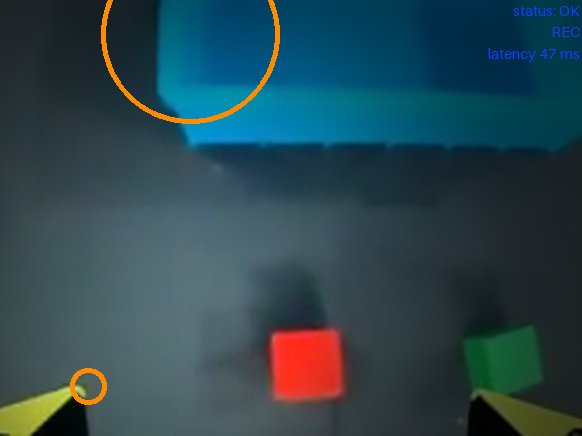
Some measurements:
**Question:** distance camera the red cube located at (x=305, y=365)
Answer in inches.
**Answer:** Somewhere near 9.0 in.

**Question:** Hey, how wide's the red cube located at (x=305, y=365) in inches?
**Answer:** About 1.3 in.

